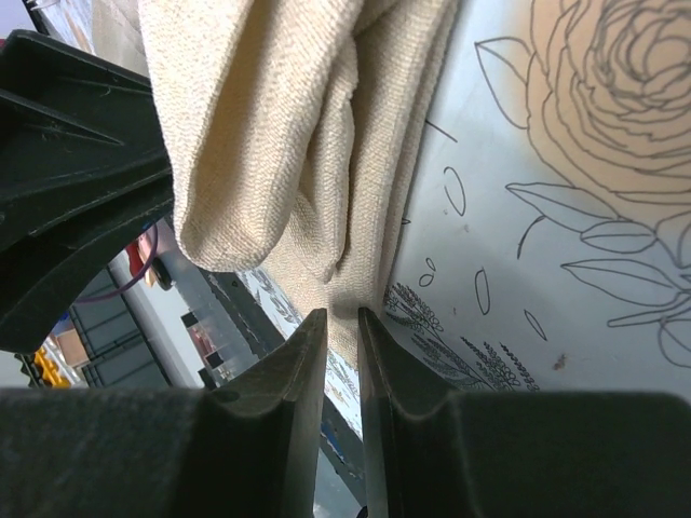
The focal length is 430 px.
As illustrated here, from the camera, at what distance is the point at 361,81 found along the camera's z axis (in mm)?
86

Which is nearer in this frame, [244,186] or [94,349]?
[244,186]

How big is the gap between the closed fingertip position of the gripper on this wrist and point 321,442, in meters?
0.237

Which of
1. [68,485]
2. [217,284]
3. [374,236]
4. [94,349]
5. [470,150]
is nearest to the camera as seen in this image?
[68,485]

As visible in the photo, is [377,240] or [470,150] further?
[377,240]

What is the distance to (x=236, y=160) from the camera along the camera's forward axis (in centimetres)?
9.1

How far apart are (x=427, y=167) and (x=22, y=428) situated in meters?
0.082

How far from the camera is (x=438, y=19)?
0.070 m

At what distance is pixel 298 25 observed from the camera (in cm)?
7.3

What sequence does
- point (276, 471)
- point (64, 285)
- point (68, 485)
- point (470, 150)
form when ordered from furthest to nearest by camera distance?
point (64, 285) → point (470, 150) → point (276, 471) → point (68, 485)

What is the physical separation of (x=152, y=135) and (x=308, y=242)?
0.061 meters

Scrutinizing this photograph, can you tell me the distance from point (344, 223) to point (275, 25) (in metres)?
0.052

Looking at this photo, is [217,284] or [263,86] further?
[217,284]

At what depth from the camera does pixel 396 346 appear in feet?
0.342

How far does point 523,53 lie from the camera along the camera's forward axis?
6.4 cm

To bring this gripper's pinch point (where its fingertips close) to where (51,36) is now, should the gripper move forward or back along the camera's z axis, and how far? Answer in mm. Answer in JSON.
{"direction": "forward", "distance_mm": 457}

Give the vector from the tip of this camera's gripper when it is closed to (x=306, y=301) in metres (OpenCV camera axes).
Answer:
(-0.015, -0.003, 0.028)

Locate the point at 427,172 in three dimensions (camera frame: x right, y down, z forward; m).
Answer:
(0.018, -0.020, 0.094)

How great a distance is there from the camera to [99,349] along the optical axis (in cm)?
230.5

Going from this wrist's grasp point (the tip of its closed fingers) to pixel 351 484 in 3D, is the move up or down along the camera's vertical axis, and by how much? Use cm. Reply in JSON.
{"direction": "down", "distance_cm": 15.3}

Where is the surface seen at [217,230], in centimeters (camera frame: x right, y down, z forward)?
(-3.2, -0.8, 10.4)

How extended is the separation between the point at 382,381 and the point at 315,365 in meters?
0.022

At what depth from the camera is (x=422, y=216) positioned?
4.03 inches

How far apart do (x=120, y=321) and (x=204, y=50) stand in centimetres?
268.1

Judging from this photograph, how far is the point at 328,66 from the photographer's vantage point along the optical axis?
7.6 cm

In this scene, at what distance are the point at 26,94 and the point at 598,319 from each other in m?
0.182

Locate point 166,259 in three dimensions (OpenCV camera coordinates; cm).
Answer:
(-32.8, -0.8, 77.3)
